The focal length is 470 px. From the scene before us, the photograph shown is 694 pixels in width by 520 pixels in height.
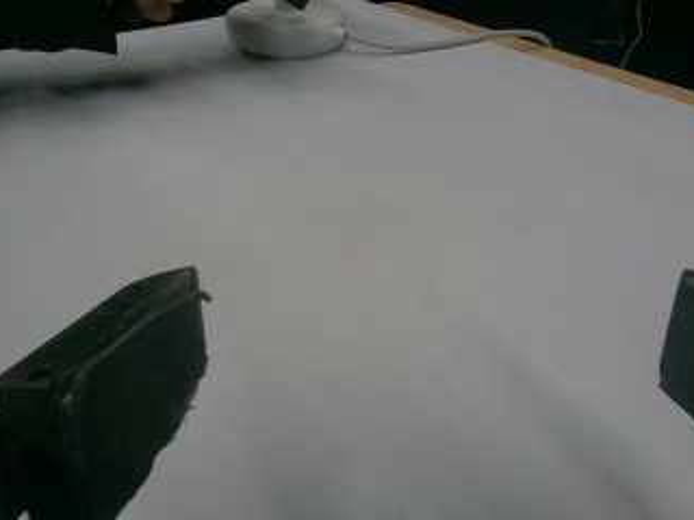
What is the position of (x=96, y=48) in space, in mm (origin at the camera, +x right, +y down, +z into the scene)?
(-184, -157, 362)

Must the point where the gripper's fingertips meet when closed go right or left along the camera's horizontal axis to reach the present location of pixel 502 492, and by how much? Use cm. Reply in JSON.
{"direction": "right", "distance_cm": 3.2}

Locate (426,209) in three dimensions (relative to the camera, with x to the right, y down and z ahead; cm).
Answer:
(4.5, -2.9, 26.6)

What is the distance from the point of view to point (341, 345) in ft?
0.64

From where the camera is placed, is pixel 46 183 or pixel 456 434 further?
pixel 46 183

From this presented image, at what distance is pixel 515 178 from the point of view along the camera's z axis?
288mm

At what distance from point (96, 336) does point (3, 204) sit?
0.27 metres

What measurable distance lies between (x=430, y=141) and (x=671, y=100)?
0.23m

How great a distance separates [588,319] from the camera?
20.1 centimetres

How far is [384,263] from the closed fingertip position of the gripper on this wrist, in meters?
0.12

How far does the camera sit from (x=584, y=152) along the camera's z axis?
0.31 metres

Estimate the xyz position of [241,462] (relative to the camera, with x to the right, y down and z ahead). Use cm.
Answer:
(-3.5, 6.8, 16.0)

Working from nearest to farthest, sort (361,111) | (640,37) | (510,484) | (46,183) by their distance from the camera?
(510,484) < (46,183) < (361,111) < (640,37)

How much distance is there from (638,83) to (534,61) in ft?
0.32

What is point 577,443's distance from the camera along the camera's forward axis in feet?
0.52

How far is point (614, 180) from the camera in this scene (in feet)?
0.93

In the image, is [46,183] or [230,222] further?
[46,183]

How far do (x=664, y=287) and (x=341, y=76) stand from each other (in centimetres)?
30.7

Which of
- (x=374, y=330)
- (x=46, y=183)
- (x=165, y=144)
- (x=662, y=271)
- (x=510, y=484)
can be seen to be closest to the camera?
(x=510, y=484)

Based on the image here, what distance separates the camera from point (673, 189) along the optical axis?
10.85 inches

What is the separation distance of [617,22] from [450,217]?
1.76 metres

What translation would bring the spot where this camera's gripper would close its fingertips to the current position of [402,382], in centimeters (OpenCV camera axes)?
(0.4, 4.1, 7.0)

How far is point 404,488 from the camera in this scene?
151 mm

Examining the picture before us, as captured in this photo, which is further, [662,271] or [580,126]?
[580,126]

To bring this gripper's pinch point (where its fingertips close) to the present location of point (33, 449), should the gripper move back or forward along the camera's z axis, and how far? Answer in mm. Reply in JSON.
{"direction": "back", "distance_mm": 50}

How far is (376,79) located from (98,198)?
0.805 feet

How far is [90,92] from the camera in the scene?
0.39 m
